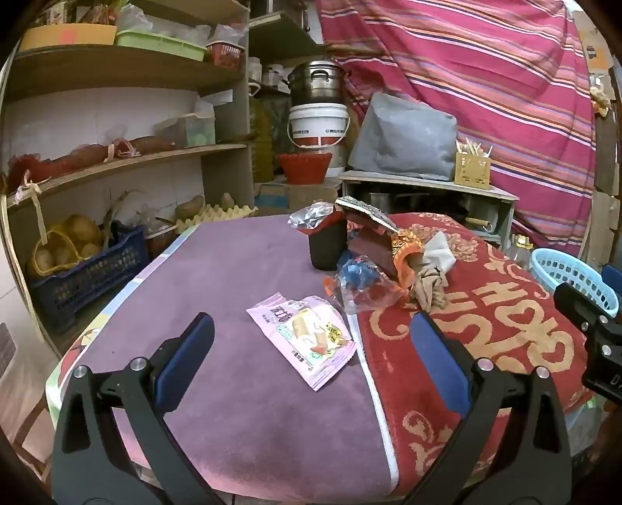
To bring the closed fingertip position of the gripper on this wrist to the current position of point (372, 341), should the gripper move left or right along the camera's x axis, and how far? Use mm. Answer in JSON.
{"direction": "right", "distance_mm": 62}

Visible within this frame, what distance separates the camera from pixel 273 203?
92.9 cm

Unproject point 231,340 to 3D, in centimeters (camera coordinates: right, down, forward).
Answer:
(-8.3, 9.8, 22.9)

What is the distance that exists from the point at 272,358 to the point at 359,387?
0.085 m

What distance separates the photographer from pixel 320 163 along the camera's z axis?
91.4 centimetres

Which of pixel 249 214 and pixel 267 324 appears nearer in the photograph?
pixel 267 324

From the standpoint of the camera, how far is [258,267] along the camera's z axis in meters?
0.378

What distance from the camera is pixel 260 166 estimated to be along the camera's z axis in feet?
3.341

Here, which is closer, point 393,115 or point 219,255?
point 219,255

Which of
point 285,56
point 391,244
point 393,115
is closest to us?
point 391,244

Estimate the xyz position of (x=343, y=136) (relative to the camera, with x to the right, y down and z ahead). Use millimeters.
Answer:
(154, -529, 1050)

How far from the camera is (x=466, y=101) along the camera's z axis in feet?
2.819

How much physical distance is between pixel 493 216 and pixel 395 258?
84.2 centimetres

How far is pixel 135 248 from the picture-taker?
46.9 centimetres

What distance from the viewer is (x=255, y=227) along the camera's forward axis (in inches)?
21.66

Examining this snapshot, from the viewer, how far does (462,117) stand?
900mm

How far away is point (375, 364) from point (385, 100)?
1.051 meters

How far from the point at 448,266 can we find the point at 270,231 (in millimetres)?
365

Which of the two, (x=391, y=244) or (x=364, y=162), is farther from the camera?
(x=364, y=162)

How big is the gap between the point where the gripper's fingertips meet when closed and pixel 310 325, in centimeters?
9.5

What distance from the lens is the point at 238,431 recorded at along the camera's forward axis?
0.440ft

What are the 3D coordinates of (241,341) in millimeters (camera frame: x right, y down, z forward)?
(-72, 97, 228)

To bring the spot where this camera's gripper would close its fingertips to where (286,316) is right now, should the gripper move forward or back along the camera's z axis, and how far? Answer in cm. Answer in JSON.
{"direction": "forward", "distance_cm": 10.6}

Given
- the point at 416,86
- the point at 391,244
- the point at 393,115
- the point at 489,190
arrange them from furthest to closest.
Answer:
the point at 416,86, the point at 393,115, the point at 489,190, the point at 391,244

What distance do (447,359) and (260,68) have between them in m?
1.395

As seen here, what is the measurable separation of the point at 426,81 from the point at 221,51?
0.975 meters

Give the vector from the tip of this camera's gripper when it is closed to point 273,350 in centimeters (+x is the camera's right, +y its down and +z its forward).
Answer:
(-3.7, 6.6, 8.7)
